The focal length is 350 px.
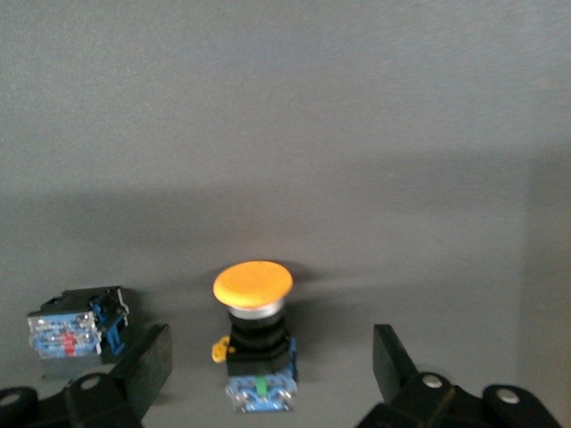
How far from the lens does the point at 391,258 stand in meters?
0.19

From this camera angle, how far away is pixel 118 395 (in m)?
0.10

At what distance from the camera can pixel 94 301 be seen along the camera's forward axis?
0.600 feet

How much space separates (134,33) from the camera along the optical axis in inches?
6.36

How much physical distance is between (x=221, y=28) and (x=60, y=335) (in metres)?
0.17

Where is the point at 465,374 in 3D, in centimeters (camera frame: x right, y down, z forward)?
(10.8, 9.8, 20.9)

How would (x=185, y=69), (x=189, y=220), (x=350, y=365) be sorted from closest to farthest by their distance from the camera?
(x=185, y=69) < (x=189, y=220) < (x=350, y=365)

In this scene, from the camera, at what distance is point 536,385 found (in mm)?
211

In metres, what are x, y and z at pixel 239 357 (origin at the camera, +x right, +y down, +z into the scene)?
(-0.025, 0.073, 0.177)

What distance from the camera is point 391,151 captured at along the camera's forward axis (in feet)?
0.57

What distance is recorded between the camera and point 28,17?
16.0 centimetres

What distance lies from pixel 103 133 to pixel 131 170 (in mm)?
23

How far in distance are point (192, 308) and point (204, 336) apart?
0.02 meters

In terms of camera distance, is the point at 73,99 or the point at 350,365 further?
the point at 350,365

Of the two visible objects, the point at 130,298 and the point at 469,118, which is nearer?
the point at 469,118

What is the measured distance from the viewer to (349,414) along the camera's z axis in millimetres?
219

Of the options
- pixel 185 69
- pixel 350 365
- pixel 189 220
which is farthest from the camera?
pixel 350 365

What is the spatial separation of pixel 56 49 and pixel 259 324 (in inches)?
6.52

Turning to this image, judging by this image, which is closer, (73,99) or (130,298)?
(73,99)

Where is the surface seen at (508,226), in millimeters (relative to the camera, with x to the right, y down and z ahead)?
(119, 6, 184)

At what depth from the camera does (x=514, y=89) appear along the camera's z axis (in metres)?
0.17

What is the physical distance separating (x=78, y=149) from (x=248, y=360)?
139mm

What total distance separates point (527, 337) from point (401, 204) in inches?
4.53
